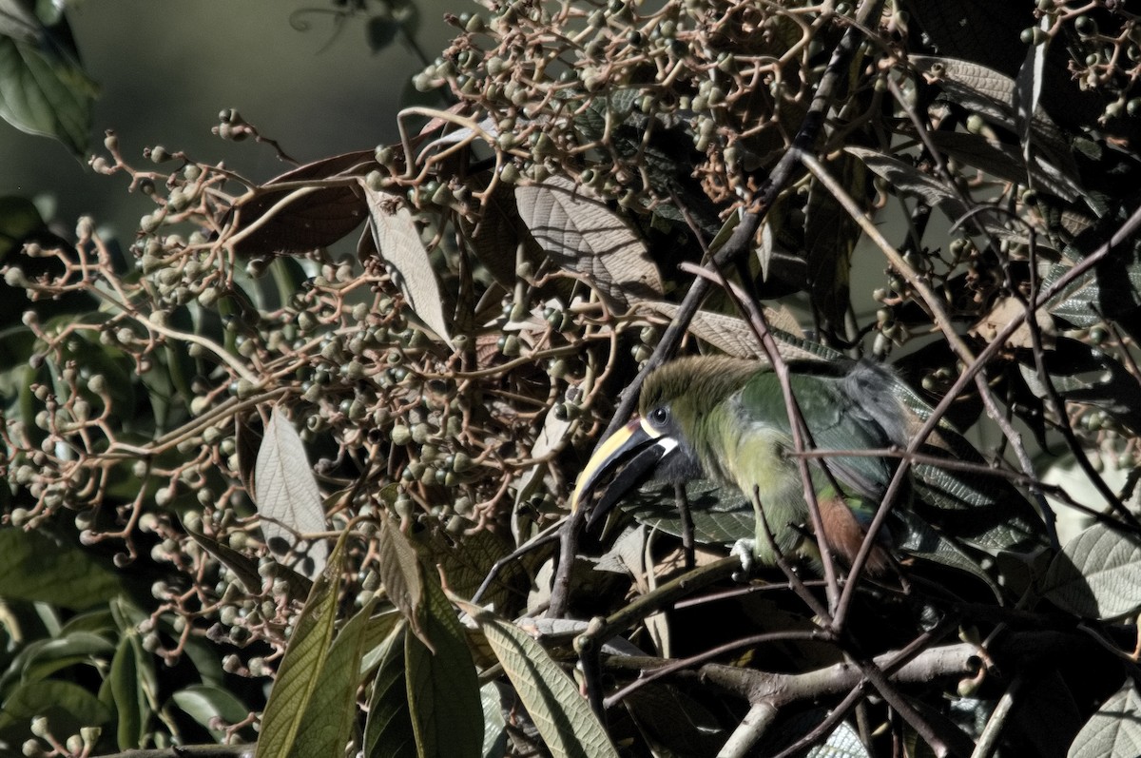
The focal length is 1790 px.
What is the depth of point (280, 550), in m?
1.004
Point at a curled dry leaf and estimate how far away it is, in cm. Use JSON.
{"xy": [740, 332], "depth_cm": 96.5}
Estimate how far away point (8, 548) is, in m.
1.148
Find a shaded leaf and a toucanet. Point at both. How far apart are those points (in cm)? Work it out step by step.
Shaded leaf: at (832, 239), depth ≈ 102.2 cm
Toucanet: at (761, 445), depth ≈ 105.1 cm
Difference in the image plane ≈ 12.4 cm
Depth difference = 105.1 − 102.2 = 2.9 cm
Straight-line distance = √(difference in the image plane² + depth difference²) = √(12.4² + 2.9²) = 12.7 cm
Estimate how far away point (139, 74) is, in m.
1.259
